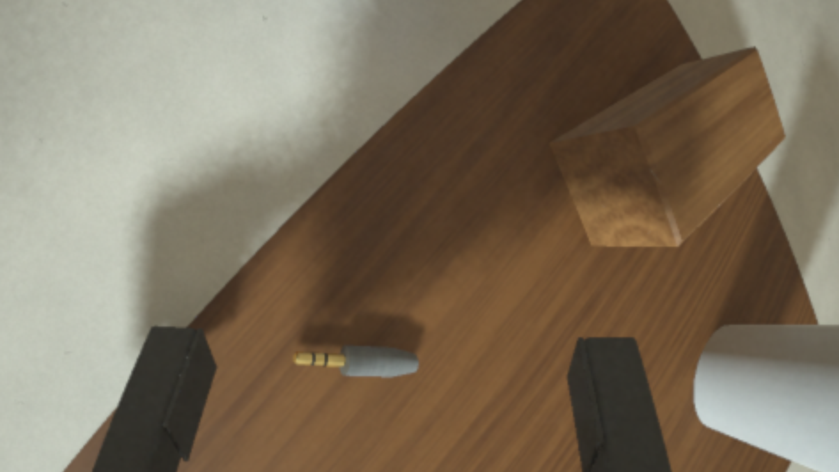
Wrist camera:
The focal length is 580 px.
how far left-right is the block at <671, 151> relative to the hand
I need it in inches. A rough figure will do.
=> right: 3 inches
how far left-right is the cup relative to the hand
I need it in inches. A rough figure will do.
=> right: 6 inches
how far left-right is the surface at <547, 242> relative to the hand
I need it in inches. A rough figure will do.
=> right: 2 inches
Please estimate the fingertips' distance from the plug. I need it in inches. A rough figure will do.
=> 1 inch
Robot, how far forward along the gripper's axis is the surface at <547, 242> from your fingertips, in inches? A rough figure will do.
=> 3 inches
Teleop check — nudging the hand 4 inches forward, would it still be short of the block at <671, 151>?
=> no
